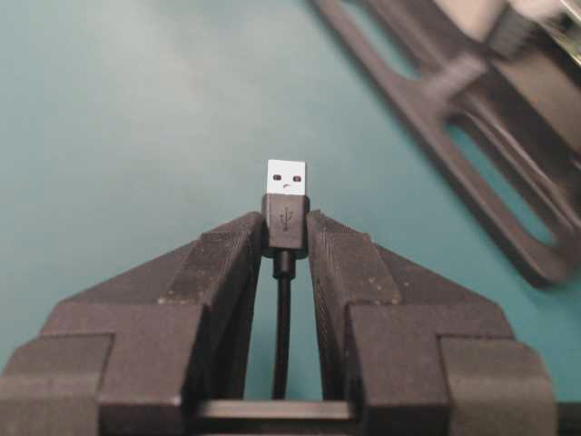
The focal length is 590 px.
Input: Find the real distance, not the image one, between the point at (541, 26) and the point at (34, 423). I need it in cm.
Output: 23.1
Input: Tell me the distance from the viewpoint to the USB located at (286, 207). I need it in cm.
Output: 16.6
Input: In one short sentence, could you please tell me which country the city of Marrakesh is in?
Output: Marrakesh is in Morocco.
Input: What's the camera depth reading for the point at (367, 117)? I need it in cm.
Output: 25.6
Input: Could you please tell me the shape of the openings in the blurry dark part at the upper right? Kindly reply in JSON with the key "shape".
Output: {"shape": "elongated slots with rounded ends"}
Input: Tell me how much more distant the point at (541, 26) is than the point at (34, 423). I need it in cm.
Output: 16.4
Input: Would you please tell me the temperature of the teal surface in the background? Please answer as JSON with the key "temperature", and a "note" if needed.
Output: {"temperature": null, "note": "I'm afraid I can't tell the temperature of the surface from a photo."}
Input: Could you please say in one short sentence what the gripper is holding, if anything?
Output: The gripper is holding a USB plug with a dark cable.
